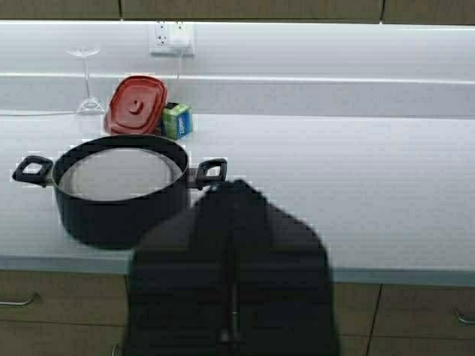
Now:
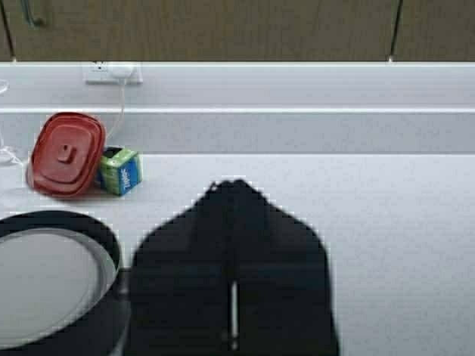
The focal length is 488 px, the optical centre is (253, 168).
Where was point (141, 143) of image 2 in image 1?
[192, 102]
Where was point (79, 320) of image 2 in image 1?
[164, 191]
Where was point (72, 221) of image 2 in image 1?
[150, 142]
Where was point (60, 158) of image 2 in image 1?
[131, 110]
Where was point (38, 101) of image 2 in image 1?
[112, 68]
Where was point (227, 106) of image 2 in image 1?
[260, 75]
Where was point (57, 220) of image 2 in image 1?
[139, 141]
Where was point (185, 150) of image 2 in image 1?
[226, 111]
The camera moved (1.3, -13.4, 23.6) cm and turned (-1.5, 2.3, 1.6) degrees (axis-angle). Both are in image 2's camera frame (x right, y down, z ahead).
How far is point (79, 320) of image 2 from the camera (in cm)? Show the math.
Match in image 1: (164, 191)
Lens distortion: small
With the camera's turn undone = (164, 191) rotated by (1.5, -2.3, -1.6) degrees = (144, 181)
Parallax in y = 181 - 320 = -139 px
Pixels from centre = 181 - 168 = 13 px
Depth = (focal length · move down - pixels from centre · move ahead) / parallax = (488 · (-13.4) - 13 · 23.6) / (-139) = (-6539.2 - 306.8) / (-139) = -6846 / (-139) = 49.3 cm
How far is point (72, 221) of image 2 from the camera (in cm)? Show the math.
Match in image 1: (150, 142)
Lens distortion: small
With the camera's turn undone = (150, 142) rotated by (1.5, -2.3, -1.6) degrees = (128, 132)
Parallax in y = 132 - 221 = -89 px
Pixels from centre = 132 - 168 = -36 px
Depth = (focal length · move down - pixels from centre · move ahead) / parallax = (488 · (-13.4) - (-36) · 23.6) / (-89) = (-6539.2 - (-849.6)) / (-89) = -5689.6 / (-89) = 63.9 cm
